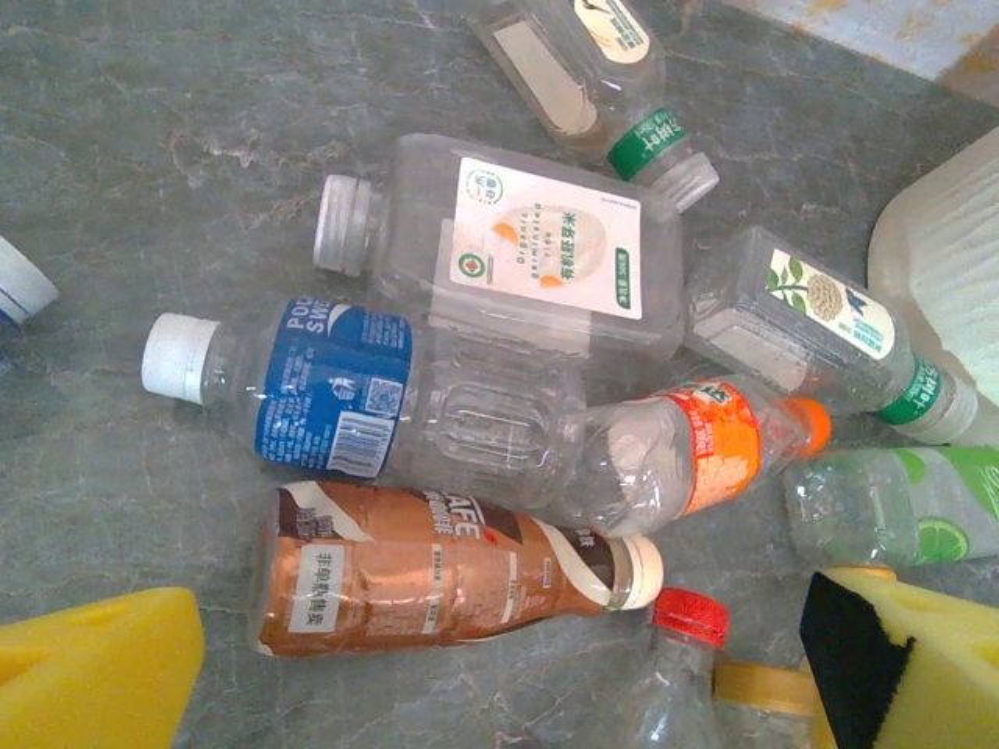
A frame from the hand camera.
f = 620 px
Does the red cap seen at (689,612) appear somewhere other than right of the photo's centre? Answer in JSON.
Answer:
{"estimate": "no"}
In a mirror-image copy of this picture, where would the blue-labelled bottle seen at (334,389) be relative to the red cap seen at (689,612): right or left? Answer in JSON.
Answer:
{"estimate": "right"}
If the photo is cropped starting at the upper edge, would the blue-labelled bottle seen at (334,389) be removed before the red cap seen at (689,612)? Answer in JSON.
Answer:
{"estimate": "yes"}
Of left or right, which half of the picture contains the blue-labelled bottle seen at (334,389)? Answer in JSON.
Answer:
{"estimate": "left"}
